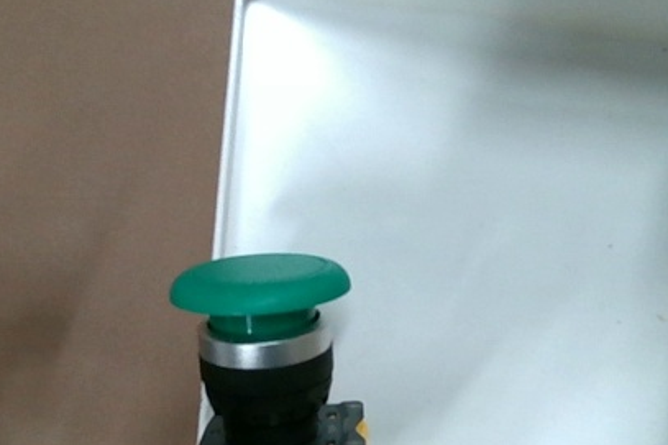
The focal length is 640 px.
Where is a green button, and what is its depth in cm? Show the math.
Pixel: (261, 288)
Edge pixels: (174, 303), (346, 291)
Size in pixels = sqrt((346 - 174)**2 + (303 - 291)**2) = 172 px
Physical size ~ 3.9 cm
Depth = focal length * physical size / size in pixels = 640 * 3.9 / 172 = 14.5 cm
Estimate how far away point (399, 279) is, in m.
0.206
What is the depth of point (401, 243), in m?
0.203
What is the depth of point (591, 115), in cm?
19.0
